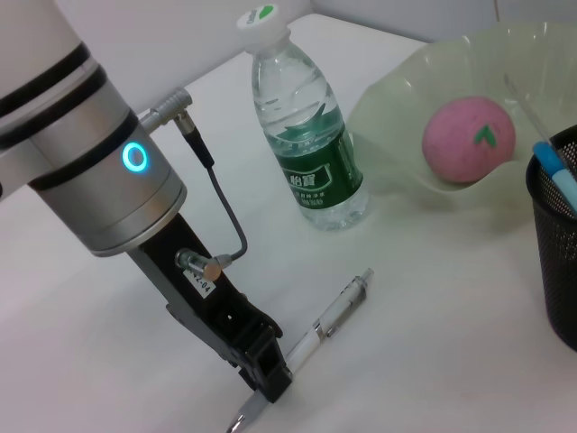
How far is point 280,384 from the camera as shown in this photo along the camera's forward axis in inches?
13.29

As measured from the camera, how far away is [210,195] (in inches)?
22.15

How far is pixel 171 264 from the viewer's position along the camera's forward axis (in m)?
0.28

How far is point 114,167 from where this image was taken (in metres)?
0.24

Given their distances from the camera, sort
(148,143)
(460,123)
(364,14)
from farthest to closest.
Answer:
(364,14) → (460,123) → (148,143)

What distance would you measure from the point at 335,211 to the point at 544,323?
0.17 metres

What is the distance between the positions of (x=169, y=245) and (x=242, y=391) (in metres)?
0.14

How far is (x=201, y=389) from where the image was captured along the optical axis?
0.38 meters

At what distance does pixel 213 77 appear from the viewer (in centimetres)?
79.8

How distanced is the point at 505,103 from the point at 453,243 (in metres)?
0.16

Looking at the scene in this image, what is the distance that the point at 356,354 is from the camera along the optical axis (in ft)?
1.16

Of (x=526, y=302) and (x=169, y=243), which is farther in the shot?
(x=526, y=302)

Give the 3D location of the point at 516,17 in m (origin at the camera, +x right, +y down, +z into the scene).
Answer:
(0.198, -0.179, 0.494)

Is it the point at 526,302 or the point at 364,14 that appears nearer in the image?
the point at 526,302

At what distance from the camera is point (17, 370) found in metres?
0.47

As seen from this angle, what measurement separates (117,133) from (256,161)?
34.0cm

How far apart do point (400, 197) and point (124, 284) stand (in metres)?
0.26

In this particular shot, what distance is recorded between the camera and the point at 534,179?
0.27 m

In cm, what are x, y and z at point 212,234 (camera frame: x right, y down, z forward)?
(-7.7, 1.5, 51.1)

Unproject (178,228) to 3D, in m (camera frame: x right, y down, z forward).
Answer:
(-0.059, 0.005, 0.276)

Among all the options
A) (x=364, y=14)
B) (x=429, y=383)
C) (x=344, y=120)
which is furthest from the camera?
(x=364, y=14)

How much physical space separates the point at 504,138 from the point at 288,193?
0.651ft

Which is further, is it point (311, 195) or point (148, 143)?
point (311, 195)
